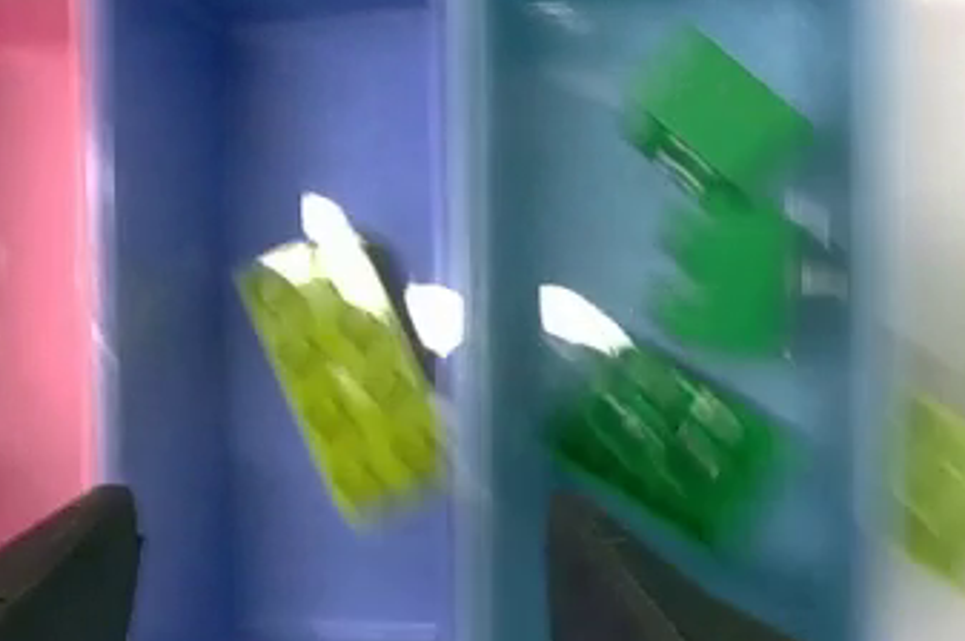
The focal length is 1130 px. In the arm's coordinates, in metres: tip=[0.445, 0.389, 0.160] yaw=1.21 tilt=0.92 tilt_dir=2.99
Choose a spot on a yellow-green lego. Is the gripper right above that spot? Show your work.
Yellow-green lego: at (350, 382)
Going straight down, the gripper lands at: (443, 479)
Gap right in the picture ≈ -0.032 m
Gap up in the picture ≈ 0.019 m
Picture right, in the arm's axes = (cos(yaw), sin(yaw)) = (cos(1.21), sin(1.21)) = (0.353, 0.936)
Picture up, in the arm's axes = (-sin(yaw), cos(yaw)) = (-0.936, 0.353)
Move = gap right · picture right + gap up · picture up = -0.032 · (0.353, 0.936) + 0.019 · (-0.936, 0.353) = (-0.029, -0.023) m
Goal = tip + move = (0.445, 0.389) + (-0.029, -0.023) = (0.416, 0.366) m
Length of the move = √((-0.029)² + (-0.023)²) = 0.037 m
Lined up (within 0.02 m)? 0.037 ≥ 0.02, so no
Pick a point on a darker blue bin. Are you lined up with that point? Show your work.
Darker blue bin: at (184, 124)
Going straight down, the gripper lands at: (443, 479)
Gap right in the picture ≈ -0.070 m
Gap up in the picture ≈ 0.080 m
Picture right, in the arm's axes = (cos(yaw), sin(yaw)) = (cos(1.21), sin(1.21)) = (0.353, 0.936)
Picture up, in the arm's axes = (-sin(yaw), cos(yaw)) = (-0.936, 0.353)
Move = gap right · picture right + gap up · picture up = -0.070 · (0.353, 0.936) + 0.080 · (-0.936, 0.353) = (-0.100, -0.037) m
Goal = tip + move = (0.445, 0.389) + (-0.100, -0.037) = (0.345, 0.352) m
Length of the move = √((-0.100)² + (-0.037)²) = 0.107 m
Lined up (within 0.02 m)? 0.107 ≥ 0.02, so no
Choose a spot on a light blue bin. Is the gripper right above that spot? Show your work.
Light blue bin: at (814, 10)
Going straight down, the gripper lands at: (443, 479)
Gap right in the picture ≈ 0.072 m
Gap up in the picture ≈ 0.101 m
Picture right, in the arm's axes = (cos(yaw), sin(yaw)) = (cos(1.21), sin(1.21)) = (0.353, 0.936)
Picture up, in the arm's axes = (-sin(yaw), cos(yaw)) = (-0.936, 0.353)
Move = gap right · picture right + gap up · picture up = 0.072 · (0.353, 0.936) + 0.101 · (-0.936, 0.353) = (-0.069, 0.103) m
Goal = tip + move = (0.445, 0.389) + (-0.069, 0.103) = (0.376, 0.492) m
Length of the move = √((-0.069)² + 0.103²) = 0.124 m
Lined up (within 0.02 m)? 0.124 ≥ 0.02, so no
